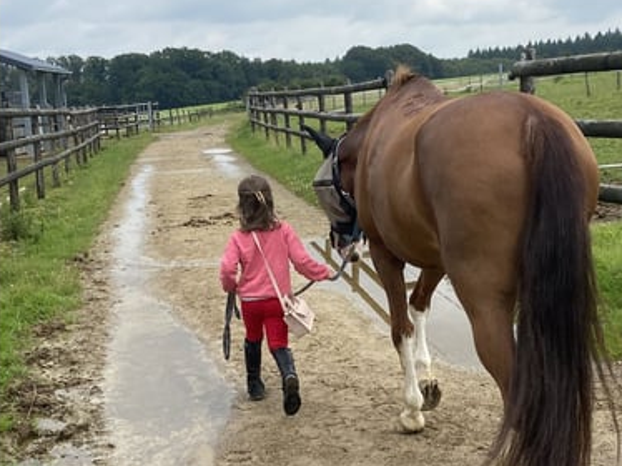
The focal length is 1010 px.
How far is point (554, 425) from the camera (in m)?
2.904
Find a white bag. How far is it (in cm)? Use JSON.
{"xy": [291, 303], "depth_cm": 453.5}
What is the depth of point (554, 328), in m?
2.967
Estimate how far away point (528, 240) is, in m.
3.049
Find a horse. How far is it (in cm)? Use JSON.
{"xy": [499, 272], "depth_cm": 313.9}
